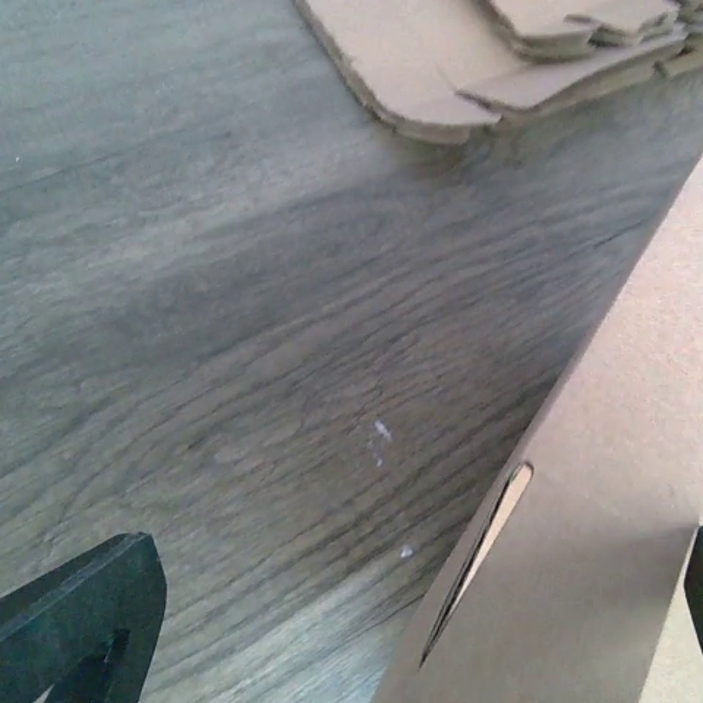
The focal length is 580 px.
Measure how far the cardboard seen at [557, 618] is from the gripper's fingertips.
2.2 centimeters.
